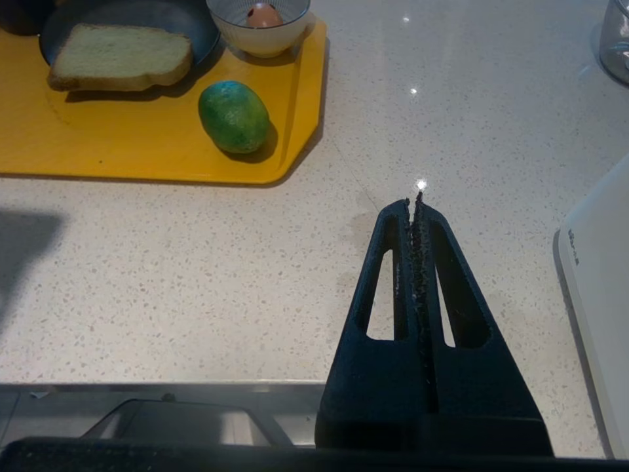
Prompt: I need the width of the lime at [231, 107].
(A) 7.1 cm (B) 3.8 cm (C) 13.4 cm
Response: (A)

